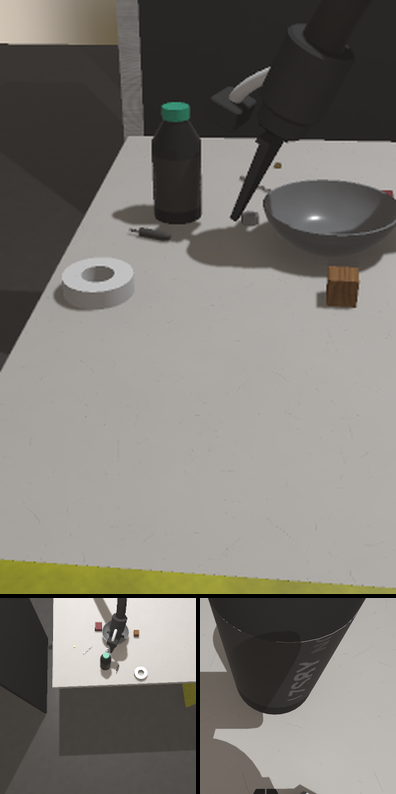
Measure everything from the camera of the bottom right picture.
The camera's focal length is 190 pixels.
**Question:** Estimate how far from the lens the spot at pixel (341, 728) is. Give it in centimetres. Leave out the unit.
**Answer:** 13.3

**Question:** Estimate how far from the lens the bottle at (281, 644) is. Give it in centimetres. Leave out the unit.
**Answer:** 5.8

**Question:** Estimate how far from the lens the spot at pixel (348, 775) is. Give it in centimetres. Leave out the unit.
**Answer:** 12.2

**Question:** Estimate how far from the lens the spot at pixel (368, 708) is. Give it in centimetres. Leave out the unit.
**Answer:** 14.1

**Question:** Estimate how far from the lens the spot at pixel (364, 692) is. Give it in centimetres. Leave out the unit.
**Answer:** 14.6

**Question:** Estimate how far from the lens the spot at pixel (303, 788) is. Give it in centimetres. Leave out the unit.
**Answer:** 11.4

